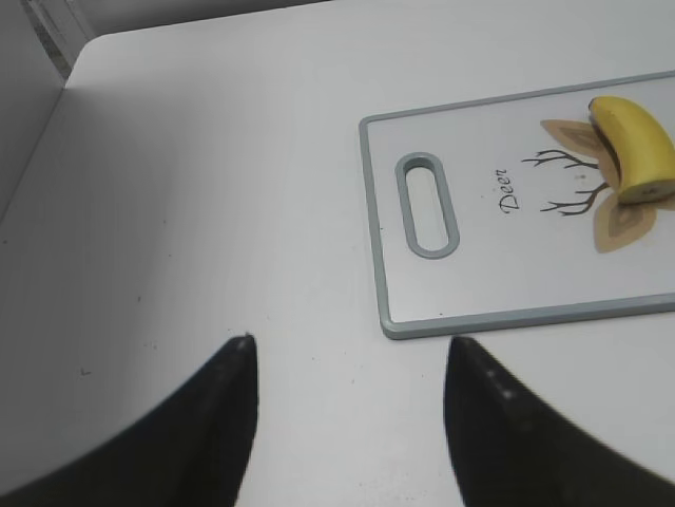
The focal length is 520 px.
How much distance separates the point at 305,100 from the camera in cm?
51.5

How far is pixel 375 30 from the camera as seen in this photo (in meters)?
0.57

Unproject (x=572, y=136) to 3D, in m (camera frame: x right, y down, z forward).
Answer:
(0.193, -0.085, 0.437)

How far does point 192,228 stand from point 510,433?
388 millimetres

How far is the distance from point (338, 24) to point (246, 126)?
0.18 meters

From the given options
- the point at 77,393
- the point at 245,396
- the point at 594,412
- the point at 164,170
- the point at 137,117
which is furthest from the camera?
the point at 137,117

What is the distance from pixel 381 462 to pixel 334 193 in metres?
0.22

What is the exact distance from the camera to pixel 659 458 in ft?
0.97

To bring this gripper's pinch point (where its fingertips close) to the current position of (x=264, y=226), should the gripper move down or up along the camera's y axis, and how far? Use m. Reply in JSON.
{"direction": "up", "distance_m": 0.042}

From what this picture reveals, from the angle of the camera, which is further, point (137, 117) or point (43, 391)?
point (137, 117)

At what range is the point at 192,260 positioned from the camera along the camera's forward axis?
41.5cm

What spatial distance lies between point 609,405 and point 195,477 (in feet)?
1.01

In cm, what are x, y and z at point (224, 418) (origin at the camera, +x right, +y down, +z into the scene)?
(-2.1, 3.2, 9.3)

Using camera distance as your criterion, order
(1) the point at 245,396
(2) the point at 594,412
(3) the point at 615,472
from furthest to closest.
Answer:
(2) the point at 594,412 > (1) the point at 245,396 > (3) the point at 615,472

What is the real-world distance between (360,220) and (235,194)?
114mm

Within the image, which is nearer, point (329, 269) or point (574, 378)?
point (574, 378)

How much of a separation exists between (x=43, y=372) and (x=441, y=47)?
463mm

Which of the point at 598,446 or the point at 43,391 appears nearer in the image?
the point at 598,446

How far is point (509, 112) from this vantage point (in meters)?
0.46

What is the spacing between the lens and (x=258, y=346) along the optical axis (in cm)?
36.4

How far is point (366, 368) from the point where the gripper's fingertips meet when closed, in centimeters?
23.3

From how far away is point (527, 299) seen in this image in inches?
13.99

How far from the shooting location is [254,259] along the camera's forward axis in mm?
409

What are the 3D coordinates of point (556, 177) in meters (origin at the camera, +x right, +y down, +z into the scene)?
(0.171, -0.047, 0.413)

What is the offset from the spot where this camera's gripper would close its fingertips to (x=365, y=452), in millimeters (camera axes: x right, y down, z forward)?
(12, 97, 195)

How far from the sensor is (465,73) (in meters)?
0.51

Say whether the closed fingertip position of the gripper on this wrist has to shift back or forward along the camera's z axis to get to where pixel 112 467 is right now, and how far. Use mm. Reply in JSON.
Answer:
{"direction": "back", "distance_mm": 51}
